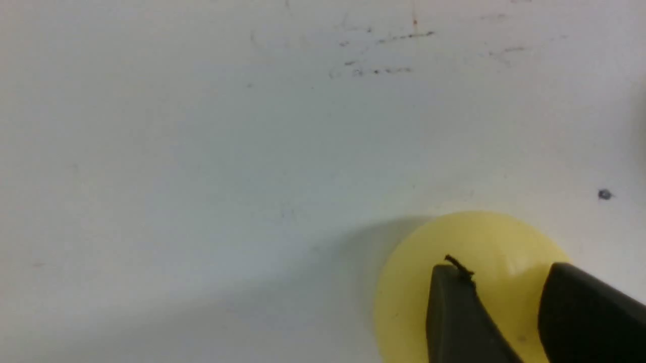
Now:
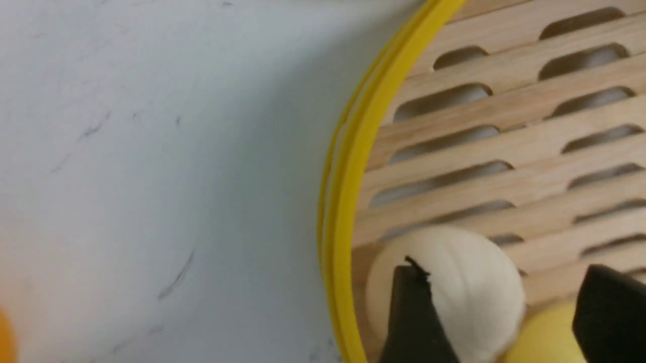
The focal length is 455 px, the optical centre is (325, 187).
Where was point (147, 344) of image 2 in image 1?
out of view
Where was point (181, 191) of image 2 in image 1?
out of view
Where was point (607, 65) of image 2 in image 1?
out of view
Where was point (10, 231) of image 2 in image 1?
out of view
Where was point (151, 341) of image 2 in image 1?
out of view
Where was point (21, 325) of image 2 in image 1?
out of view
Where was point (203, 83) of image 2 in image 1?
out of view
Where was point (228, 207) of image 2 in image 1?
out of view
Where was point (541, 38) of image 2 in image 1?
out of view
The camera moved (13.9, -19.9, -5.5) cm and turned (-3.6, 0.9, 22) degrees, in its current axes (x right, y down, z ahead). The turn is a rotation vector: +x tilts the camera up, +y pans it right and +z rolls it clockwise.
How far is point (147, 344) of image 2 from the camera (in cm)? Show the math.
Match in image 1: out of view, so can't triangulate
Depth ~ 19.5 cm
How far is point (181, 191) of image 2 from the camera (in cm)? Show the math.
Match in image 1: out of view, so can't triangulate
Depth ~ 18.8 cm
